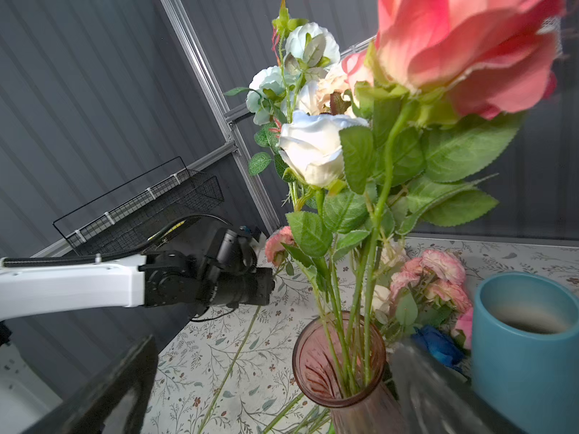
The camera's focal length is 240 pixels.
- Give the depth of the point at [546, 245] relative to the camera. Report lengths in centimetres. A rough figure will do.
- 52 cm
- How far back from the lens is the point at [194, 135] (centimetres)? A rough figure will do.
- 86 cm
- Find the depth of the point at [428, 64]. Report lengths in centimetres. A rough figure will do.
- 11 cm
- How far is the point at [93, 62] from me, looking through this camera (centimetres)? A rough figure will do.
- 64 cm
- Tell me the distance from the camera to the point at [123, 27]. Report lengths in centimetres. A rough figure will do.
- 69 cm
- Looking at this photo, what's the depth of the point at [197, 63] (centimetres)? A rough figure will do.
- 84 cm
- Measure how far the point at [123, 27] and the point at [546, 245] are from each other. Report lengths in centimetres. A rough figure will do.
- 118 cm
